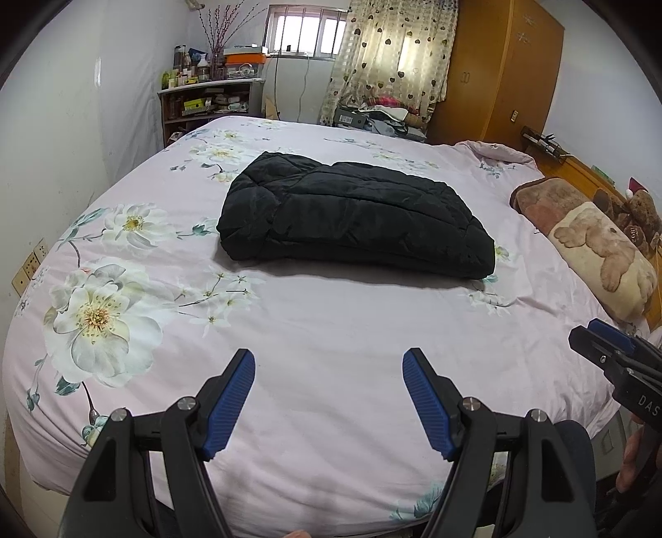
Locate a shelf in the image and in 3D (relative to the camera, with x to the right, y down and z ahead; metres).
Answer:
[207, 104], at (-0.825, -1.250, 1.292)

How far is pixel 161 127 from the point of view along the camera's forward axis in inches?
50.74

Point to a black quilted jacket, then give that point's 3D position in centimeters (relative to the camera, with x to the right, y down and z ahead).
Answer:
(352, 215), at (3.7, -9.8, 35.5)

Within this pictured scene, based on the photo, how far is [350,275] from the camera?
0.394 m

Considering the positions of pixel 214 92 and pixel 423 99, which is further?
pixel 423 99

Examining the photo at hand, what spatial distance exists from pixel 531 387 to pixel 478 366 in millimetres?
121

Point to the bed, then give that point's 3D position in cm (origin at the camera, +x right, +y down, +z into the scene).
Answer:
(331, 331), at (0.6, 5.9, 31.7)

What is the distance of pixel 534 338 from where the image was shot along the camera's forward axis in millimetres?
357

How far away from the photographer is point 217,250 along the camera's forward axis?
1.241 feet

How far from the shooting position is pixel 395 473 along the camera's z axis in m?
0.204

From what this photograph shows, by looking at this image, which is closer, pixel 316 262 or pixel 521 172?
pixel 316 262

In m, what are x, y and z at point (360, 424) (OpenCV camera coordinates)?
(0.036, 0.148, 0.239)

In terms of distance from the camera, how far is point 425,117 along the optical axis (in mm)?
1702

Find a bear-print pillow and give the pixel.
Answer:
(596, 257)

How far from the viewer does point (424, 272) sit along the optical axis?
1.427 ft

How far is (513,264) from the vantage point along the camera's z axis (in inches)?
20.25

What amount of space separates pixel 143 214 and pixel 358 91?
6.518 ft

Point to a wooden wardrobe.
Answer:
(497, 70)

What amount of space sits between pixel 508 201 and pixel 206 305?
3.979 feet

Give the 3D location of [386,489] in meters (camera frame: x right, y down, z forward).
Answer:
(0.061, 0.208, 0.191)

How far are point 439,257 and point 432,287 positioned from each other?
5.6 centimetres

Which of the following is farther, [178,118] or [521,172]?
[178,118]
